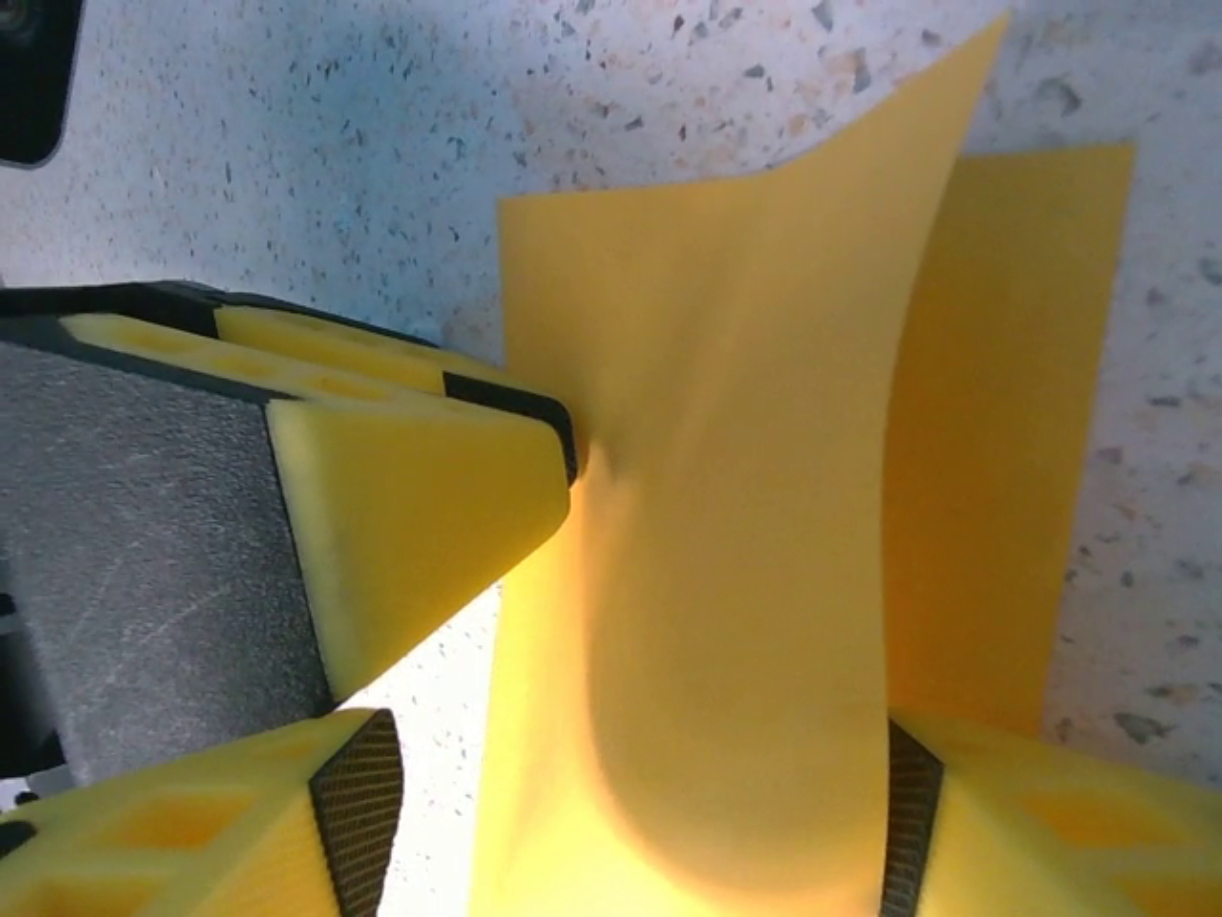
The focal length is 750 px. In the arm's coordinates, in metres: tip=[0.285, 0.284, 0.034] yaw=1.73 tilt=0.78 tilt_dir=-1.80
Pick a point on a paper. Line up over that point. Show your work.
Paper: pixel (764, 478)
Going straight down, the gripper lands at: (714, 689)
Offset right in the picture ~ 0.007 m
Offset up in the picture ~ 0.032 m
Picture right, in the arm's axes = (cos(yaw), sin(yaw)) = (cos(1.73), sin(1.73)) = (-0.159, 0.987)
Picture up, in the arm's axes = (-sin(yaw), cos(yaw)) = (-0.987, -0.159)
Move = offset right * picture right + offset up * picture up = 0.007 * (-0.159, 0.987) + 0.032 * (-0.987, -0.159) = (-0.033, 0.002) m
New position = tip + move = (0.285, 0.284) + (-0.033, 0.002) = (0.252, 0.286) m
Distance to move = sqrt((-0.033)**2 + 0.002**2) = 0.033 m
Already lined up (within 0.02 m)? 0.033 >= 0.02, so no
